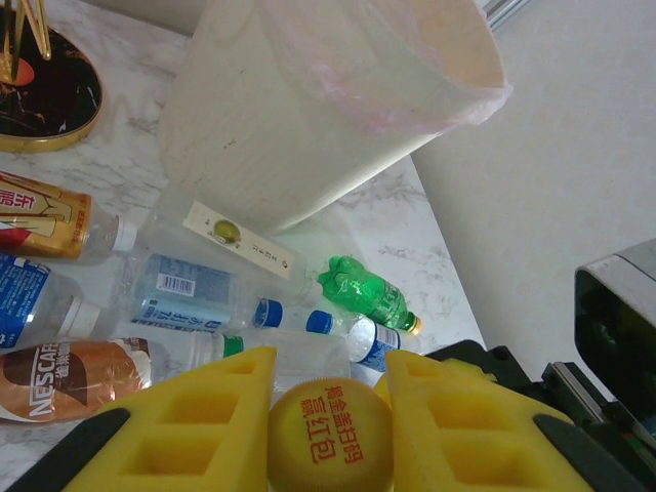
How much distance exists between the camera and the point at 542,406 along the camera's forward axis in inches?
2.61

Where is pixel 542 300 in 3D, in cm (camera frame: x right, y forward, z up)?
(38.2, 70.4, -10.0)

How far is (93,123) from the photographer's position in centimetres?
40.9

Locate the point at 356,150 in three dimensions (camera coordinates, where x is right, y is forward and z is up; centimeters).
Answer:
(2.5, 33.9, 7.9)

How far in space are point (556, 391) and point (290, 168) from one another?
27.5 centimetres

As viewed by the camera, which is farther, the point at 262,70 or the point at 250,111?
the point at 250,111

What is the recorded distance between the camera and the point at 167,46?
52.9 centimetres

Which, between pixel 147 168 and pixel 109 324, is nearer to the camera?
pixel 109 324

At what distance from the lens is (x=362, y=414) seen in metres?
0.079

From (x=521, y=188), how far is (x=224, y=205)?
1.814 ft

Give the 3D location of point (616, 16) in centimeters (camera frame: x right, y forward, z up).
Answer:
(44.6, 61.2, 35.0)

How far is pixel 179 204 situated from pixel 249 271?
0.094 metres

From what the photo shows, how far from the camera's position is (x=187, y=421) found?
74 mm

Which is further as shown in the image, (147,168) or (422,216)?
(422,216)

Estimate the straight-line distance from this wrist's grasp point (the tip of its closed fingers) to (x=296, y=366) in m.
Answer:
0.309

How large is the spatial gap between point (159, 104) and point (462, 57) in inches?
13.92

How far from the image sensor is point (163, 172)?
0.452 metres

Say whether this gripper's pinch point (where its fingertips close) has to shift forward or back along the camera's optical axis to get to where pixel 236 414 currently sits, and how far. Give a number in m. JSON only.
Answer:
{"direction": "back", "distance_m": 0.030}

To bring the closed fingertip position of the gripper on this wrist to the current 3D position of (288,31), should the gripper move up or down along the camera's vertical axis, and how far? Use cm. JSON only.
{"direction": "up", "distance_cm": 17.4}

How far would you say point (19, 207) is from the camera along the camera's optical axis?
0.974 ft

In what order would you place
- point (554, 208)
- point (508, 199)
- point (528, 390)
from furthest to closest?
point (508, 199) > point (554, 208) > point (528, 390)

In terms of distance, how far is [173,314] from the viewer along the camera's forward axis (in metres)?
0.347

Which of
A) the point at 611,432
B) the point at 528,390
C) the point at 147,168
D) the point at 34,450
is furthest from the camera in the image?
the point at 147,168

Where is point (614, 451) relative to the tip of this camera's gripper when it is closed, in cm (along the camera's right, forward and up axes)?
(9.1, 3.2, -3.7)

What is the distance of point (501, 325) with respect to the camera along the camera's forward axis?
75.8 cm

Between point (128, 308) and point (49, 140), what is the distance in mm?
178

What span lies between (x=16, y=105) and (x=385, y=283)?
0.433 meters
